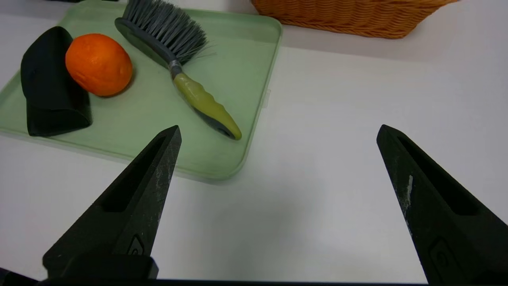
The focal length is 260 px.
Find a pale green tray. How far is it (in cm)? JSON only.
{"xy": [131, 115], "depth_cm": 34.5}
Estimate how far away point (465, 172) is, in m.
0.274
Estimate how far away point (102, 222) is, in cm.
6.7
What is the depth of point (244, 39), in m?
0.389
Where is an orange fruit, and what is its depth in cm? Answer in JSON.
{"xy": [97, 60], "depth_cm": 30.6}
